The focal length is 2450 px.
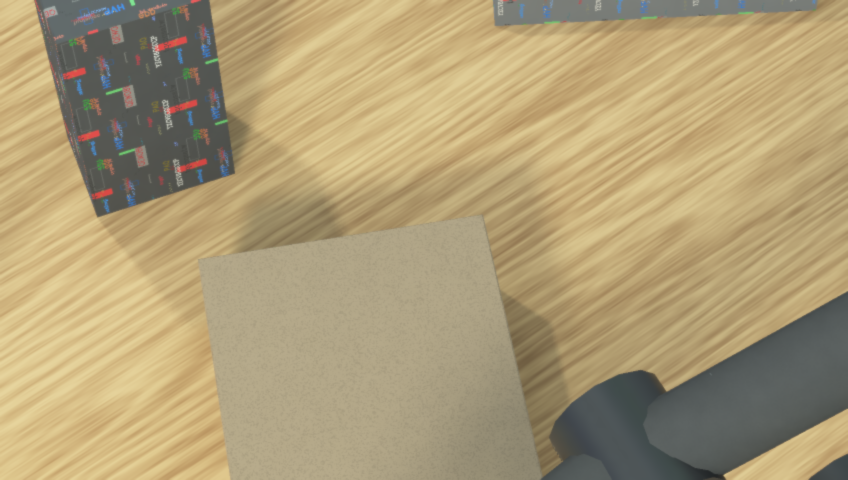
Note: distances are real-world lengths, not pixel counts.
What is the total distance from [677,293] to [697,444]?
39.0 centimetres

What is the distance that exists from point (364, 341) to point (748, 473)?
22.2 centimetres

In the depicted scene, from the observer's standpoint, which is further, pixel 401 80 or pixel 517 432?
pixel 401 80

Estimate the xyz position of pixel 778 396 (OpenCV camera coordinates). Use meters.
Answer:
(0.144, 0.064, 0.997)

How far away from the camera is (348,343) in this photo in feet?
4.29

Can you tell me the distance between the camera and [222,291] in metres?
1.33

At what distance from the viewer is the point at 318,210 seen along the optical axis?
1435 millimetres

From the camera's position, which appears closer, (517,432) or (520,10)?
(517,432)

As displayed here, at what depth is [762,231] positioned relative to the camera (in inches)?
55.93

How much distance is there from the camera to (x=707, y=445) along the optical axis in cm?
101.3

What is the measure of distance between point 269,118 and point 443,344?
0.769ft

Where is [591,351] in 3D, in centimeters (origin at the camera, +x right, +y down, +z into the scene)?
(9.4, 6.3, 137.9)

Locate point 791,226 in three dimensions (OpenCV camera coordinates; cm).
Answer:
(21.3, -0.8, 142.2)

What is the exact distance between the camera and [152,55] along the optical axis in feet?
4.38

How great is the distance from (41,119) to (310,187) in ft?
0.56

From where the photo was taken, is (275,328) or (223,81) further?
(223,81)

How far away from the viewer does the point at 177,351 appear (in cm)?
138.4

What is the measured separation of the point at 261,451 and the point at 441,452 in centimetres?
9.3

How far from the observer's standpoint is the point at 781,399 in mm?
997

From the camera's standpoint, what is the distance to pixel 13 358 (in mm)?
1384

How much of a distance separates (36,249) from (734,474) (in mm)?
422
